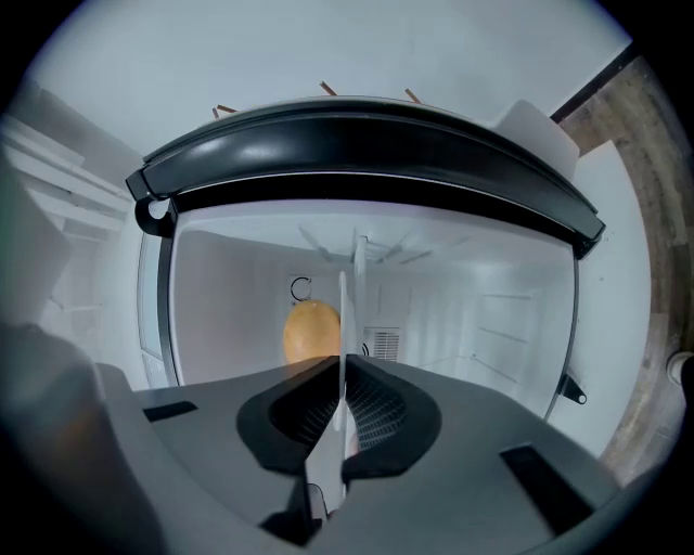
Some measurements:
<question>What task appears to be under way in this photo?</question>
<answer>Handling the contents of an open drawer</answer>
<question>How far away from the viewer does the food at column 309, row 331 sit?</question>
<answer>12.9 cm</answer>
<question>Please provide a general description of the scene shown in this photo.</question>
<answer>A gripper with dark, ridged jaws reaches over an open white drawer or bin with a black front edge. A rounded, yellowish-orange item lies inside the compartment, to the left of a thin white divider. The surroundings are mostly white, and a wood-patterned floor is visible on the right.</answer>
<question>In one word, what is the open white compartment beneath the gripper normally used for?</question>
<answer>Storage</answer>
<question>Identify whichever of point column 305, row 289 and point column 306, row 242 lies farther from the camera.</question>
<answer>point column 305, row 289</answer>
